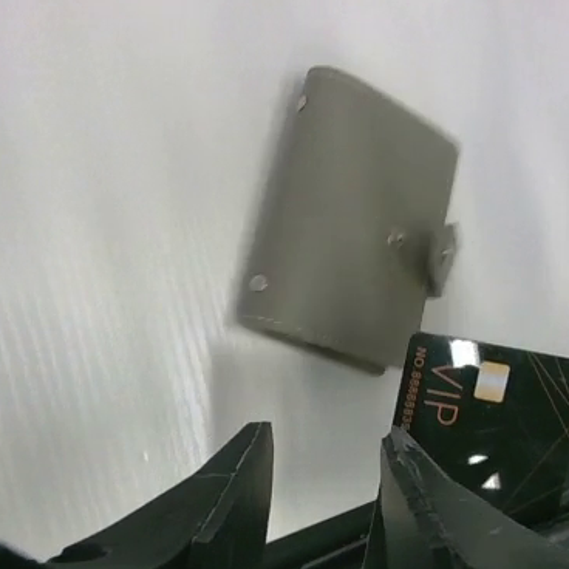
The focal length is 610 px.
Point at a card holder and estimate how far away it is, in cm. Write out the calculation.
Pixel: (353, 248)
Opposite edges: (323, 350), (397, 104)
Size in pixels = sqrt((397 - 323)^2 + (350 - 104)^2) = 257 px
Physical size: about 10.5 cm
Depth = focal length * physical size / size in pixels = 610 * 10.5 / 257 = 24.9 cm
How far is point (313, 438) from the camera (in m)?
0.246
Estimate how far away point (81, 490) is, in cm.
20.1
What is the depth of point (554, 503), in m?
0.178
